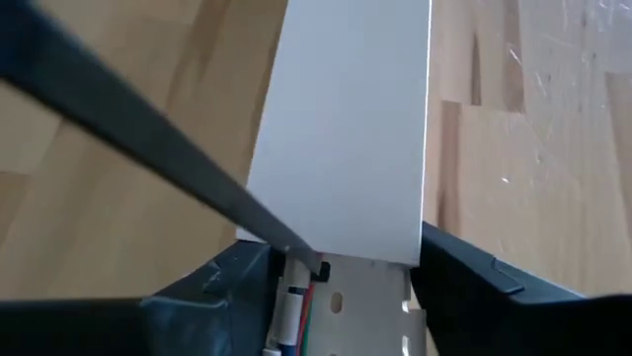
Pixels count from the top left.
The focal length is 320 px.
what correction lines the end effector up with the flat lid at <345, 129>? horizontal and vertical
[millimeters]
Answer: left 2 millimeters / up 36 millimeters
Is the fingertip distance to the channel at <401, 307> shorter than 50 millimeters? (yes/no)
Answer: yes
